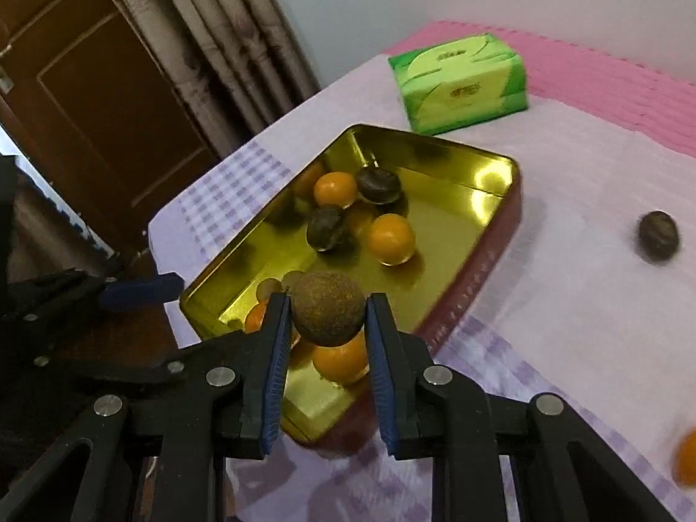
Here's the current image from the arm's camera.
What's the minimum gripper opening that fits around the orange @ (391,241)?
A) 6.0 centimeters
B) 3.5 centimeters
B

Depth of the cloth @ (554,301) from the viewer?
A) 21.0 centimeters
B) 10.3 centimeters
A

